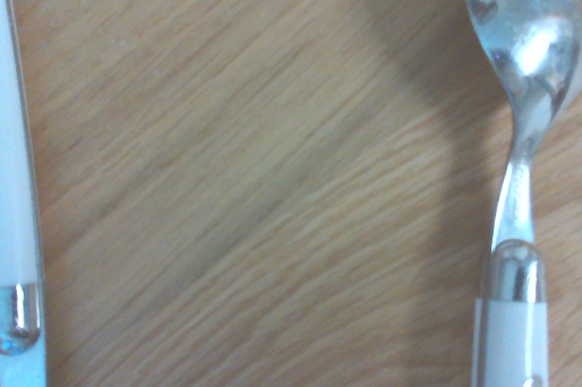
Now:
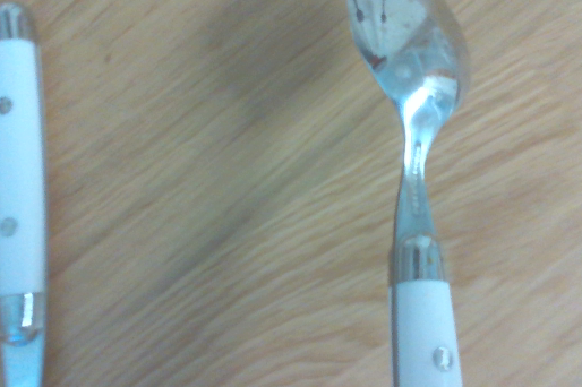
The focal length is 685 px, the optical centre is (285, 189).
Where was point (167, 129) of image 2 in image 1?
[189, 60]
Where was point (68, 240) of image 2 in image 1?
[64, 213]
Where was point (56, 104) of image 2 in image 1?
[38, 31]
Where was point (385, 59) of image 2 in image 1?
moved
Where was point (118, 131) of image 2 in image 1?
[124, 65]
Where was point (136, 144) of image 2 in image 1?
[149, 82]
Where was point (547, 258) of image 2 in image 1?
out of view
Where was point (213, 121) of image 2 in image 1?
[251, 48]
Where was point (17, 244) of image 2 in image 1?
out of view
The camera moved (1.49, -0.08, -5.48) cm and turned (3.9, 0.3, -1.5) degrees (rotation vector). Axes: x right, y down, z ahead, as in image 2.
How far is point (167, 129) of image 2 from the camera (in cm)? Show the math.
In image 1: (189, 60)
Lens distortion: small
Without the rotation = (189, 60) rotated by (-3.9, -0.3, 1.5) degrees = (189, 105)
Shift in y = 105 − 129 = -24 px
Pixels from centre = 105 − 189 = -84 px
Depth = (focal length × move down − pixels from centre × move ahead) ÷ shift = (685 × (-0.08) − (-84) × (-5.48)) ÷ (-24) = (-54.8 − 460.32) ÷ (-24) = -515.12 ÷ (-24) = 21.5 cm
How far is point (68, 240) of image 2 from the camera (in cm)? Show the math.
In image 1: (64, 213)
Lens distortion: small
Without the rotation = (64, 213) rotated by (-3.9, -0.3, 1.5) degrees = (58, 254)
Shift in y = 254 − 240 = 14 px
Pixels from centre = 254 − 189 = 65 px
Depth = (focal length × move down − pixels from centre × move ahead) ÷ shift = (685 × (-0.08) − 65 × (-5.48)) ÷ 14 = (-54.8 − (-356.2)) ÷ 14 = 301.4 ÷ 14 = 21.5 cm
